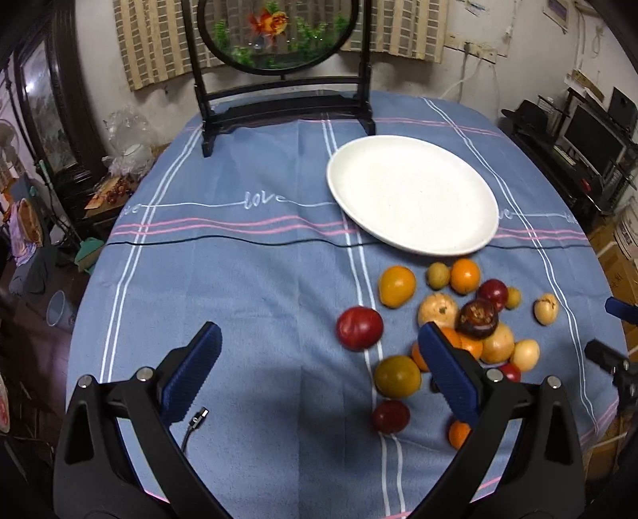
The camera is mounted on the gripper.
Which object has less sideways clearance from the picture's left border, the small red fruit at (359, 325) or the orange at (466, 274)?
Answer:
The small red fruit.
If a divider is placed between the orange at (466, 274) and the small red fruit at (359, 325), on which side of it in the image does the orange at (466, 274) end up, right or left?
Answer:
Right.
